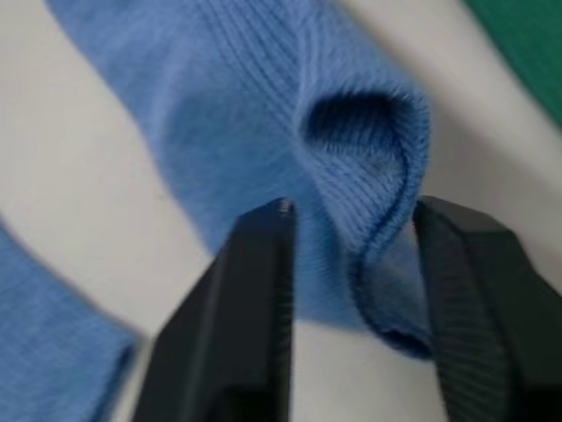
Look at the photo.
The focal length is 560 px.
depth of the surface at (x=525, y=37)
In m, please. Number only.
0.125
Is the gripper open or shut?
Open
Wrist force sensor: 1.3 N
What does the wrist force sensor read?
1.3 N
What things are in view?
Two pieces of blue fabric, part of something green, a pale surface and two black gripper fingers.
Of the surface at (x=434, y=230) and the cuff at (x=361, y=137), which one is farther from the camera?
cuff at (x=361, y=137)
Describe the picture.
A wrist camera looks past two black gripper fingers at a folded, ribbed blue knit cloth on a pale surface, with more blue fabric at the lower left and a green area at the upper right.
